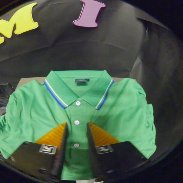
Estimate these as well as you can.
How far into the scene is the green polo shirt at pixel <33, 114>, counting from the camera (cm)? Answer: Around 11.6 cm.
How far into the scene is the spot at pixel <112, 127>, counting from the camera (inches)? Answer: Around 5.0 in.
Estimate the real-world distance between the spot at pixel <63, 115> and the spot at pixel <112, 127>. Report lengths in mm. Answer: Around 89 mm.
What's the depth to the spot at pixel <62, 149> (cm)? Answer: Around 5.8 cm.
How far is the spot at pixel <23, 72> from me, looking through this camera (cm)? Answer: Around 47.4 cm.
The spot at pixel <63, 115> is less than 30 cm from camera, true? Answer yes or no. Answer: Yes.
